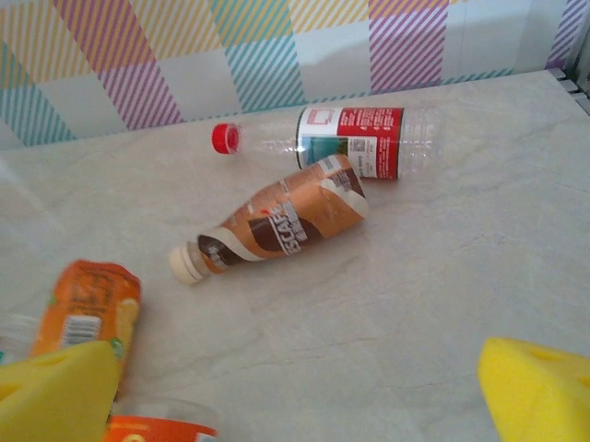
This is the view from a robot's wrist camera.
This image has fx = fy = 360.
1. fingertips to the right of the orange bottle at (83, 308)? (Y/N)
Y.
2. The orange bottle at (83, 308) needs to end up where the brown bottle at (277, 221) is; how far left/right, up/down and forward/back should it go by the camera's axes? (Unit: centimeters)
Right 12.7 cm, up 5.8 cm, forward 3.0 cm.
